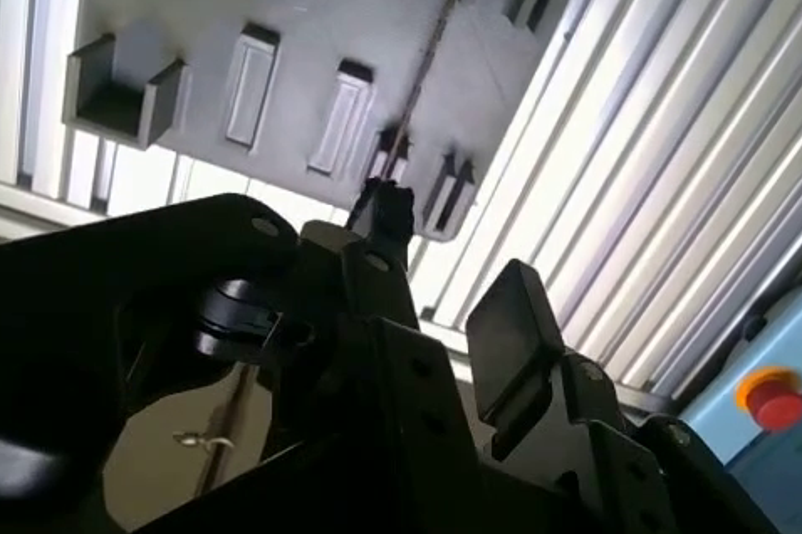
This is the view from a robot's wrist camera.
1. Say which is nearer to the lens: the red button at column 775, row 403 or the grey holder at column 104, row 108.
The grey holder
